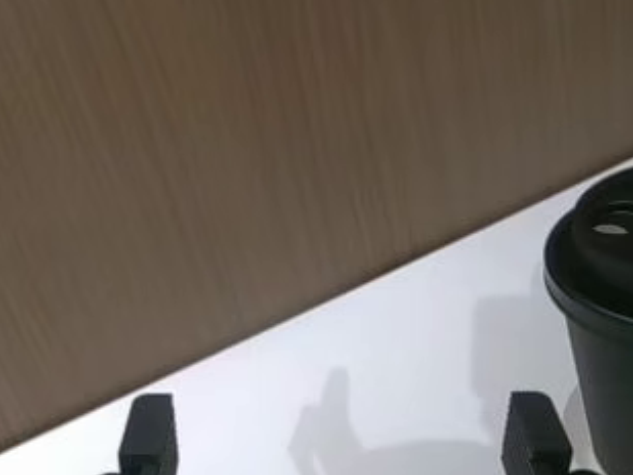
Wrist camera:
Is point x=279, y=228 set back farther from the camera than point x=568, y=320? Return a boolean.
true
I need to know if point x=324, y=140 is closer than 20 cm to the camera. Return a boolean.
false
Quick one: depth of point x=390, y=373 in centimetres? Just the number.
37.2
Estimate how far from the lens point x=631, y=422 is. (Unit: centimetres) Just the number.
24.1
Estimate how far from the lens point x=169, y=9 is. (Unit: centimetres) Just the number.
34.4
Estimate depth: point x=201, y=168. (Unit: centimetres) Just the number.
38.0
